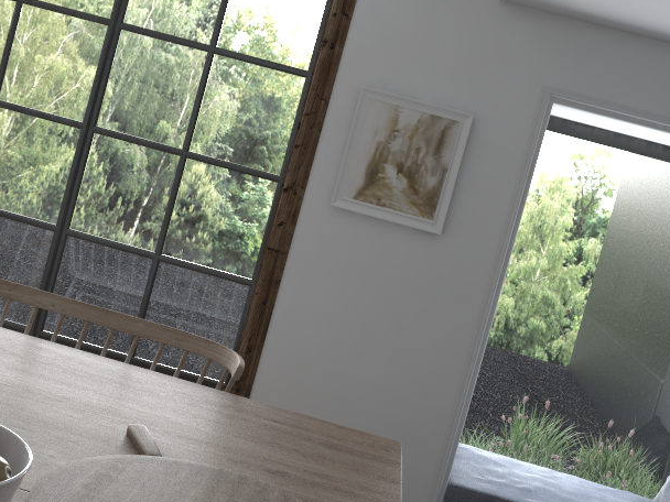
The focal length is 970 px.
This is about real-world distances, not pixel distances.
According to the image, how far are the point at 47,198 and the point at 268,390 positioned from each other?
3.90 ft

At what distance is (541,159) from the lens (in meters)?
4.25

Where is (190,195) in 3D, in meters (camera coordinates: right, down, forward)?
(-0.58, -0.22, 3.91)

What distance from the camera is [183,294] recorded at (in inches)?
156

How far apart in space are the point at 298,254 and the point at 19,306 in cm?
119

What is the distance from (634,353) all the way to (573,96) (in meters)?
1.30

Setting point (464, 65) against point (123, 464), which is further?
point (464, 65)

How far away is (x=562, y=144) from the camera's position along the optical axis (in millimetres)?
4236

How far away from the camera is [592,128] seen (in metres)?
4.21

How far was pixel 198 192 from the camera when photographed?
3910 millimetres

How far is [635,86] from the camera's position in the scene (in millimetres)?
3612

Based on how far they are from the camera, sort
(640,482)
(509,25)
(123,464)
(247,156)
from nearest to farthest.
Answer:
(123,464), (509,25), (247,156), (640,482)

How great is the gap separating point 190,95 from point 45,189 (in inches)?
27.9

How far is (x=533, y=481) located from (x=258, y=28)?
2.16m

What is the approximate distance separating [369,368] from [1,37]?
200 cm

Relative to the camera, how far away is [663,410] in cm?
432

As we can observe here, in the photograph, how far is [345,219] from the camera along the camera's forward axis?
12.3 feet

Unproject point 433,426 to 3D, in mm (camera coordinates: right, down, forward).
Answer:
(379, 668, 3790)

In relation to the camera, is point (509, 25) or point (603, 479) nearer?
point (509, 25)

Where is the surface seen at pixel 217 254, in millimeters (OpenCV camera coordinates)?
(-472, 14, 3929)

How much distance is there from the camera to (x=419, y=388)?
3.78 meters

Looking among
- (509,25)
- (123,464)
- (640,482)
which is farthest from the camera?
(640,482)

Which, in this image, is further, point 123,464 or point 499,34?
point 499,34
